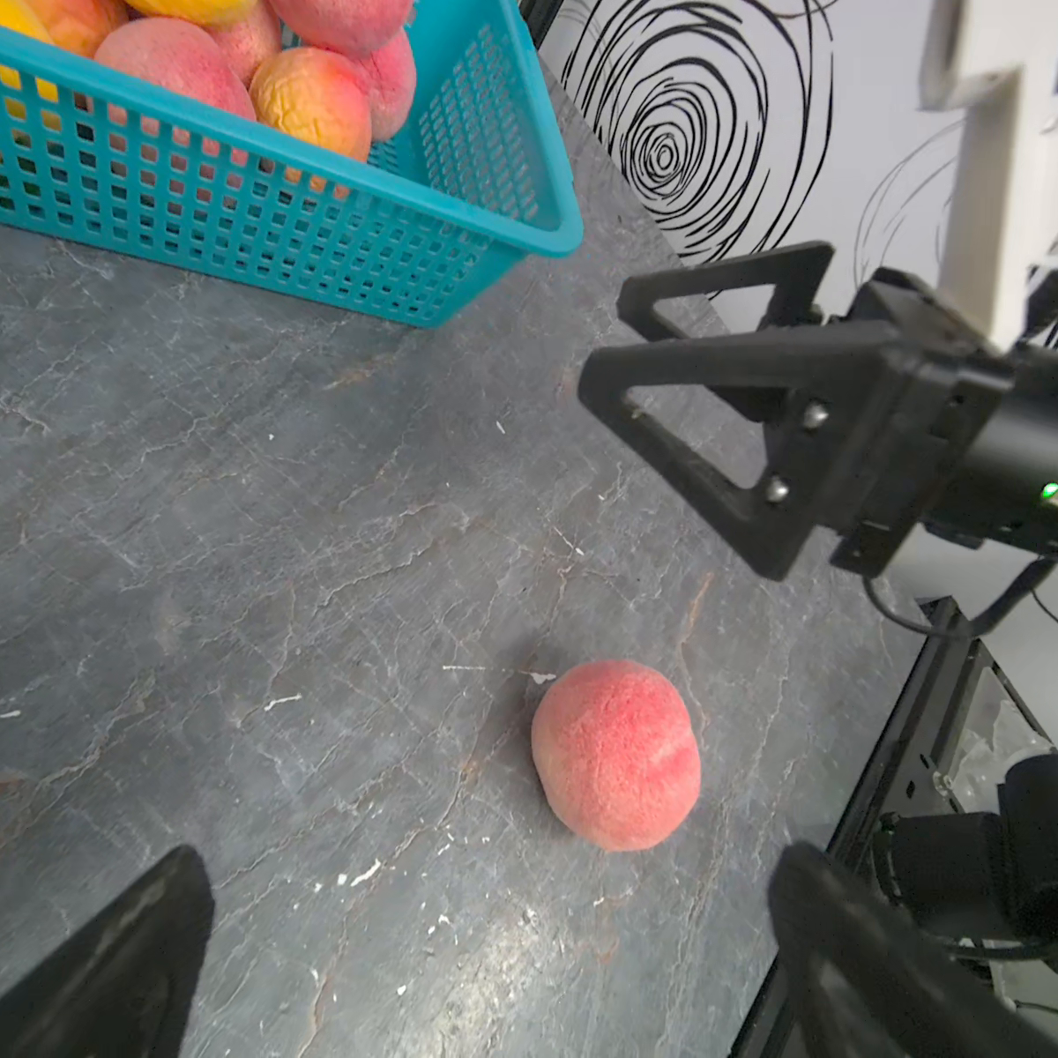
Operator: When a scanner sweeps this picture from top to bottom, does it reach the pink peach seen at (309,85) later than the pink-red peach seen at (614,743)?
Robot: no
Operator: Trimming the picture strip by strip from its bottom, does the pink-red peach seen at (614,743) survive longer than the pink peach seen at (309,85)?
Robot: no
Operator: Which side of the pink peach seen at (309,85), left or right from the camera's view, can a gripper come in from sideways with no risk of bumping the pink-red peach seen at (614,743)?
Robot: left
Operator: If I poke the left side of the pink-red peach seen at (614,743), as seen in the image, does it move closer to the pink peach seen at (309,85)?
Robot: no
